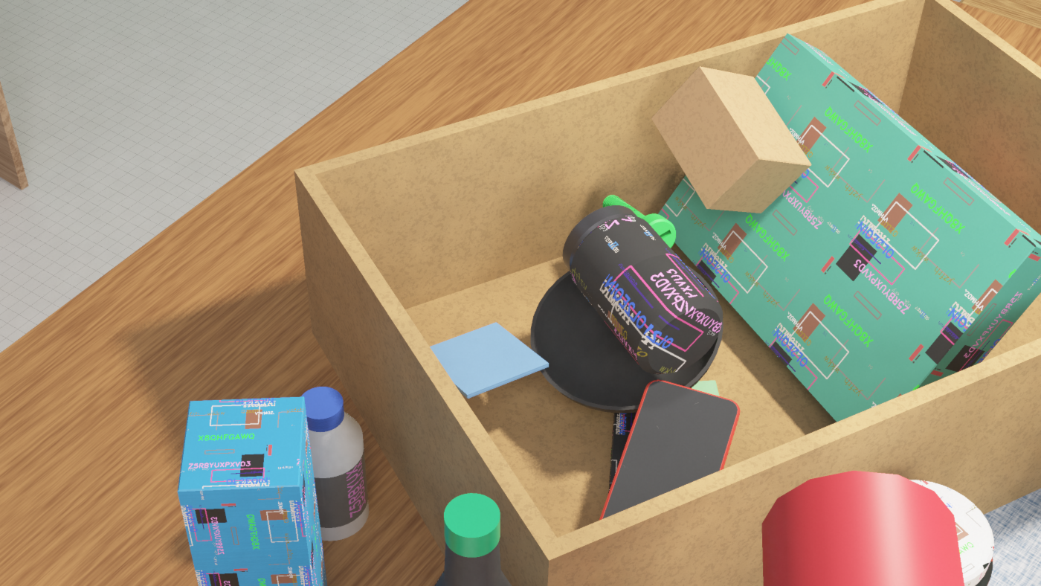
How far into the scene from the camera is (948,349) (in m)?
1.042

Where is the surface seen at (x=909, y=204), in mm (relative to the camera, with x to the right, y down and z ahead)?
(290, -66, 1086)

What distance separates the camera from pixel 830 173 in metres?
1.142

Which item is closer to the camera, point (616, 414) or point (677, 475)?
point (677, 475)

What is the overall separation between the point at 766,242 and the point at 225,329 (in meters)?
0.449

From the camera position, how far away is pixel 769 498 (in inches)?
35.71

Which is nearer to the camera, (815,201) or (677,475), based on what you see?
(677,475)

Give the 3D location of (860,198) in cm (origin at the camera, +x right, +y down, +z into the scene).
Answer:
(26.1, -7.2, 111.8)

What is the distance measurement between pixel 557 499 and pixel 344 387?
0.202 m

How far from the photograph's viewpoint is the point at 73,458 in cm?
110.0

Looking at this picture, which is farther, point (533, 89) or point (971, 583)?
point (533, 89)

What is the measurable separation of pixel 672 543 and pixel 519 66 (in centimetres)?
72.4

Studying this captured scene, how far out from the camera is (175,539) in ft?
3.434

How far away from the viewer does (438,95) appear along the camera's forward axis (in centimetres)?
145.2

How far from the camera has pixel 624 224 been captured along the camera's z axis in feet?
3.540

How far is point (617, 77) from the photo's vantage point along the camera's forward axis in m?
1.183

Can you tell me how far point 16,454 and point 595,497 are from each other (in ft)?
1.436
